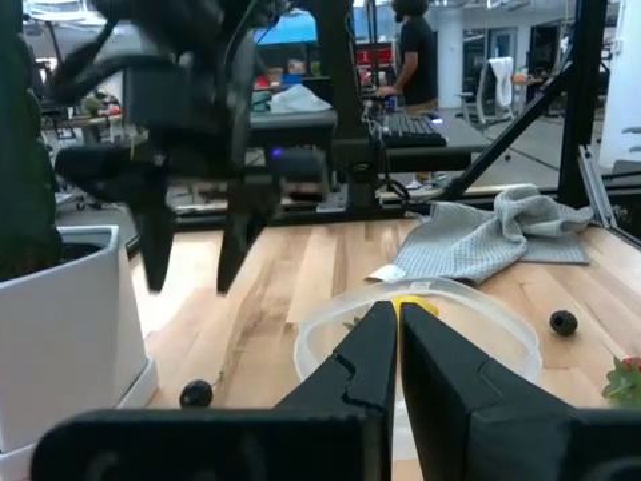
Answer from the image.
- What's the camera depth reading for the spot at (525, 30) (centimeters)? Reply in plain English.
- By my estimate, the spot at (525, 30) is 426.3 centimeters from the camera.
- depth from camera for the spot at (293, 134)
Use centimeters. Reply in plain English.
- Relative to the camera, the spot at (293, 134) sits at a depth of 112.1 centimeters.
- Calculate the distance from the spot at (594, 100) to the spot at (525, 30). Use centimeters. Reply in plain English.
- A string stretched from the spot at (594, 100) to the spot at (525, 30) would measure 442.6 centimeters.
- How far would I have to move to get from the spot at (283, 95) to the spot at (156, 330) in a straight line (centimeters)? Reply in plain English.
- Straight-line distance, the spot at (283, 95) to the spot at (156, 330): 102.4 centimeters.
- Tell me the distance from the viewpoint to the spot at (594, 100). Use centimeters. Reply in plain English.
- Looking through the camera, the spot at (594, 100) is about 65.4 centimeters away.
